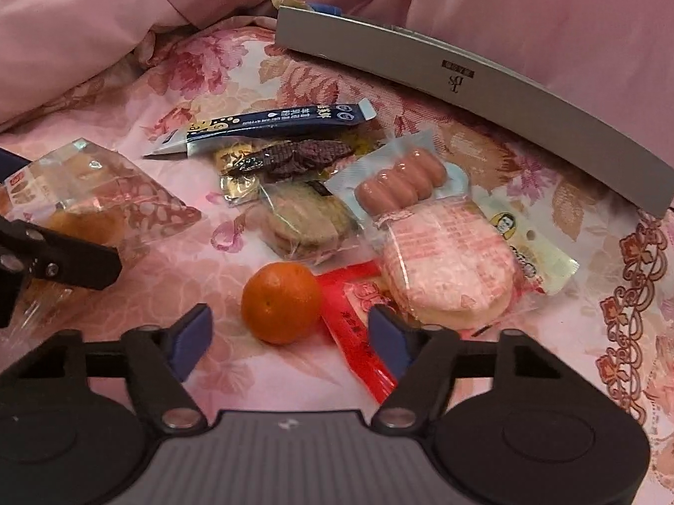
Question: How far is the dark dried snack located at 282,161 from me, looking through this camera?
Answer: 23 cm

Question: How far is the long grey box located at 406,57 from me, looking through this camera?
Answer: 23 cm

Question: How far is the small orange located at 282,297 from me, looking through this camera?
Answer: 15 cm

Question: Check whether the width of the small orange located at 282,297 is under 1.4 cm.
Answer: no

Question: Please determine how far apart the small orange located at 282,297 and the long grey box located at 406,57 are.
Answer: 19 cm

